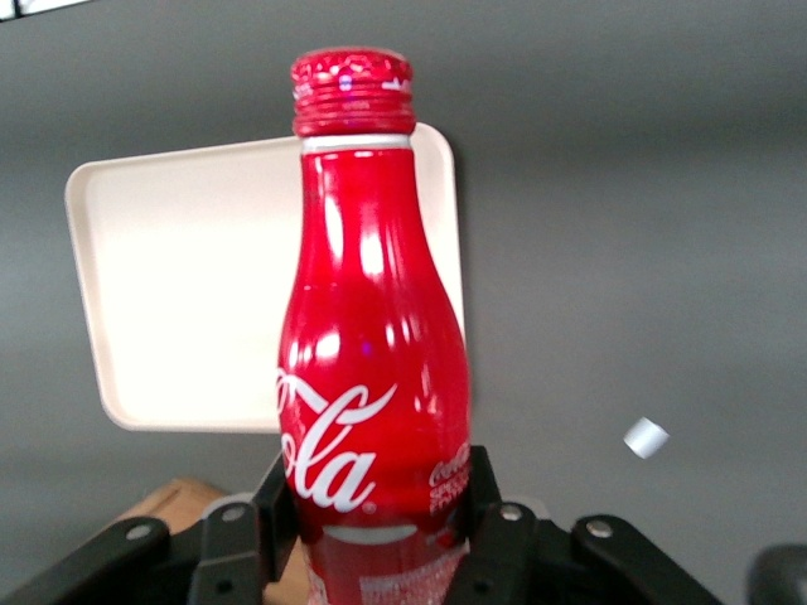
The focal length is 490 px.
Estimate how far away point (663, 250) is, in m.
0.378
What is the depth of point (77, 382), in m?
0.511
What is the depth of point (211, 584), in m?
0.078
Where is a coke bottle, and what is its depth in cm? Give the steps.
Pixel: (373, 409)
Opposite edges: (284, 326), (457, 326)
Apparent size = 457 - 284 = 173 px
Actual size ≈ 4.2 cm
Depth = focal length × actual size / apparent size = 490 × 4.2 / 173 = 11.9 cm
